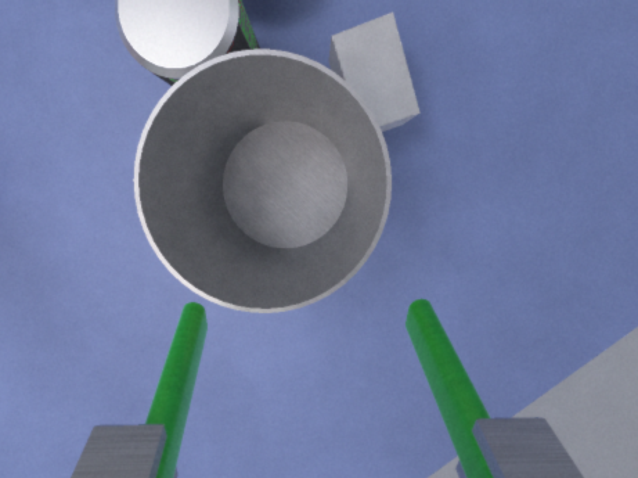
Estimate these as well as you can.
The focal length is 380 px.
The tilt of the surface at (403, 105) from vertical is 90 deg.
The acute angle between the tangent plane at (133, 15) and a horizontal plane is 0 deg.
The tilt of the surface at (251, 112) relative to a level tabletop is 87 deg.
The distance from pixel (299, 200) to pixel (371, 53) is 4.8 inches.
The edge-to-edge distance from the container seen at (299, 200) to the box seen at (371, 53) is 0.3 inches.
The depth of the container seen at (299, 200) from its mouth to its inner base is 5.8 inches.
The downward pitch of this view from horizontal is 82 deg.
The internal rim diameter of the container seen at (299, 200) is 4.6 inches.
